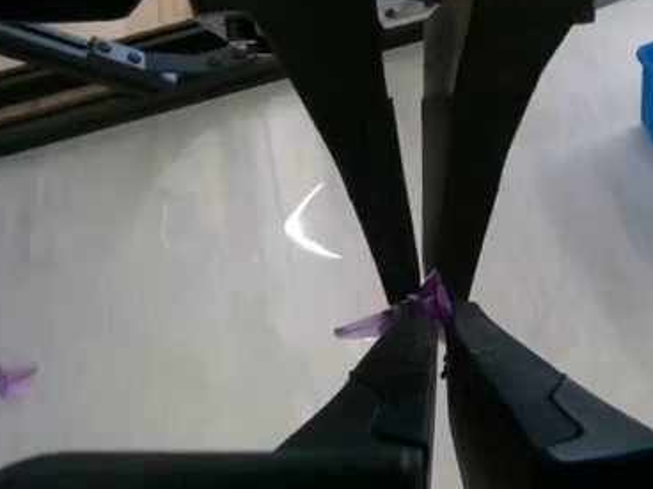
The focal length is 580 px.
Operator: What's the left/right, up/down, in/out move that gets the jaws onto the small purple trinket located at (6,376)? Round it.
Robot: Travel 0.25 m left, 0.14 m down and 0.20 m forward.
